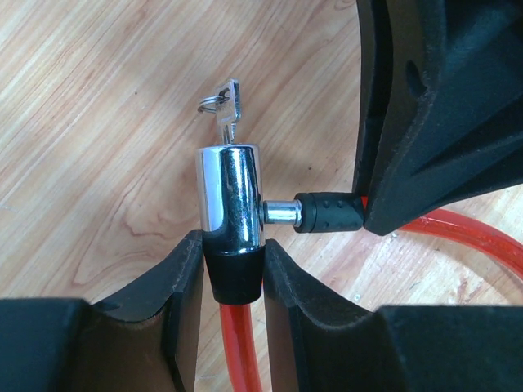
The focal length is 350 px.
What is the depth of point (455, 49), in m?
0.069
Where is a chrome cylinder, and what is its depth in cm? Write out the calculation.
Location: (229, 181)
Opposite edges: (226, 144), (234, 254)
Size in the image = √((234 - 226)² + (254 - 144)²) = 110 px
Real size ≈ 4.0 cm
Depth = focal length · real size / size in the image = 350 · 4.0 / 110 = 12.7 cm
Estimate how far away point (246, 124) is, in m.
0.193
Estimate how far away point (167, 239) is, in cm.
18.9
